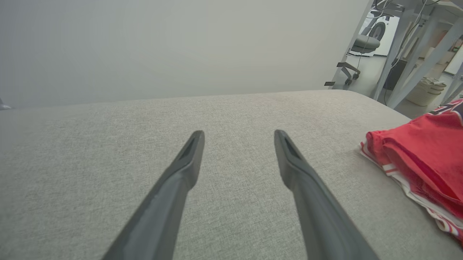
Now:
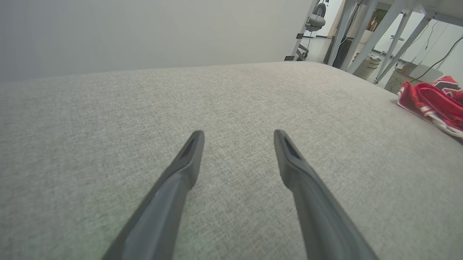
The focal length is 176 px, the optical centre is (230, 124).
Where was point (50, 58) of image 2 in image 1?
[151, 82]
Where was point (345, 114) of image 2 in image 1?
[345, 137]
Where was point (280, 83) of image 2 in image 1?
[302, 111]
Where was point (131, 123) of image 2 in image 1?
[211, 129]
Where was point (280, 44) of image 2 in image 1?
[320, 71]
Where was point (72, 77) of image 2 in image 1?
[177, 101]
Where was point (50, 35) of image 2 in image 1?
[154, 68]
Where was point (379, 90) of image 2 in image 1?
[399, 121]
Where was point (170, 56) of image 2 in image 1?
[226, 82]
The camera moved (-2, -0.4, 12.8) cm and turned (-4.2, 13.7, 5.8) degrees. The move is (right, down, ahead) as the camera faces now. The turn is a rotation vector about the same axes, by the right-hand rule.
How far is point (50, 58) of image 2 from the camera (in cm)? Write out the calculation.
Match in image 1: (151, 82)
Lens distortion: too large to triangulate
Depth: about 34.0 cm
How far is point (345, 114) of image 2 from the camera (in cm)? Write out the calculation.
Match in image 1: (345, 137)
Lens distortion: small
Without the rotation = (345, 137) rotated by (4.2, -13.7, -5.8) degrees = (292, 115)
Disparity in x = 292 - 345 = -53 px
Pixels from centre = 292 - 230 = 62 px
Depth = (focal length * move right - pixels from centre * move ahead) / disparity = (176 * (-2) - 62 * 12.8) / (-53) = (-352 - 793.6) / (-53) = -1145.6 / (-53) = 21.6 cm
